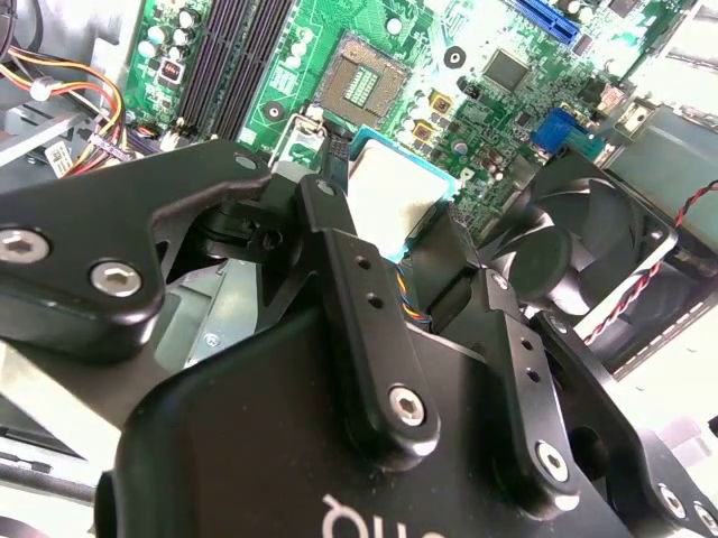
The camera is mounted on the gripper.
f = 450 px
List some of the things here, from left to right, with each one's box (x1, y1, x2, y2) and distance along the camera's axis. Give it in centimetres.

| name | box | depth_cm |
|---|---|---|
| yellow and orange cable | [9, 47, 122, 173] | 22.3 |
| green motherboard | [126, 0, 684, 234] | 25.0 |
| black cooling fan | [480, 152, 675, 324] | 18.7 |
| red and black cable | [584, 179, 718, 345] | 14.7 |

